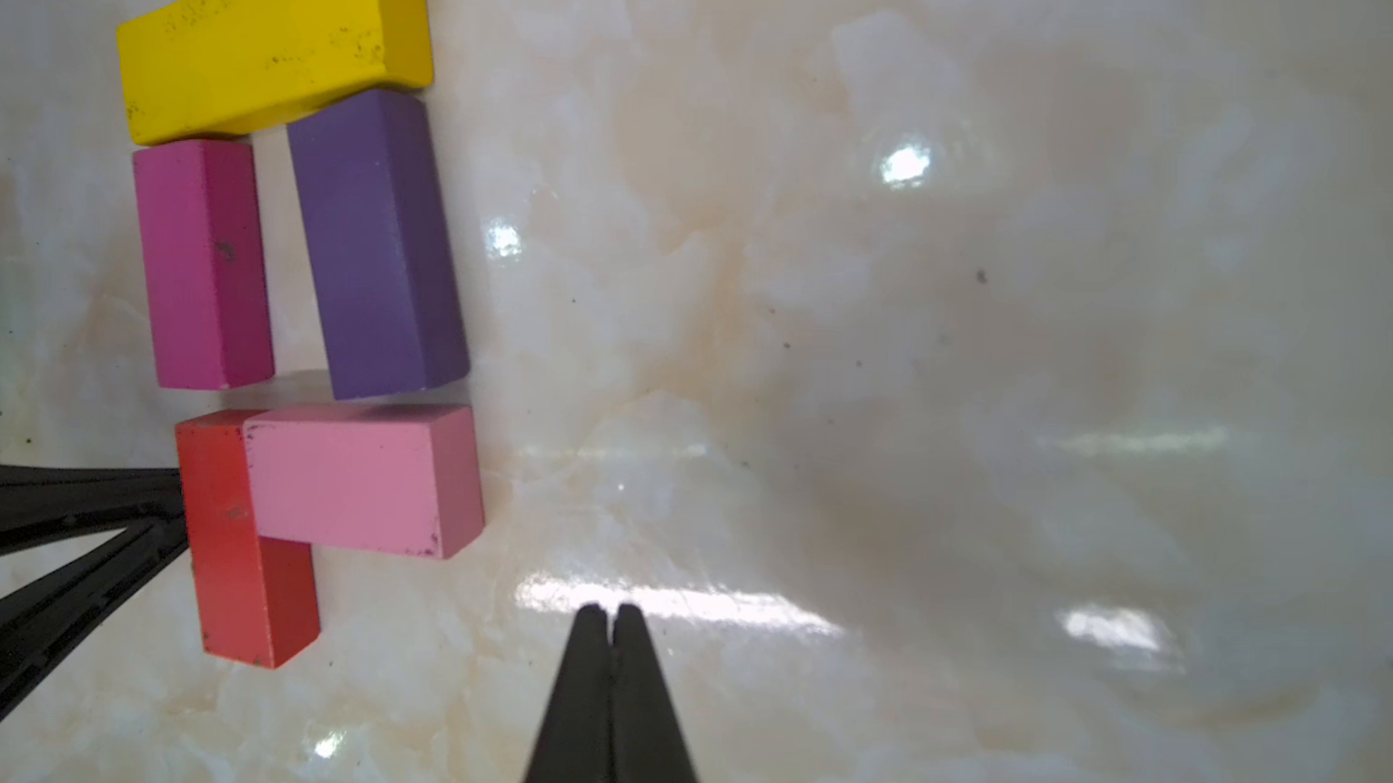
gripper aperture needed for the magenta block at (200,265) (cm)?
3.2 centimeters
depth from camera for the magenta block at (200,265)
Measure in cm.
15.7 centimeters
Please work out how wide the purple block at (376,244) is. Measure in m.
0.032 meters
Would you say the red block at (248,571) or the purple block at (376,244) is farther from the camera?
the red block
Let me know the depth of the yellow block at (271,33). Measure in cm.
14.1 centimeters
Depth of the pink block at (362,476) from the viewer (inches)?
5.6 inches
